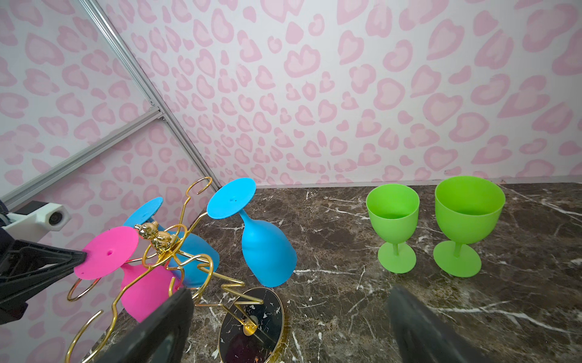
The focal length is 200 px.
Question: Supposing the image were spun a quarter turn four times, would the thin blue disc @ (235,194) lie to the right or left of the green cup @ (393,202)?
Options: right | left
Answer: left

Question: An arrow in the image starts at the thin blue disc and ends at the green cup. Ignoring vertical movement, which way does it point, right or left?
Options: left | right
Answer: right

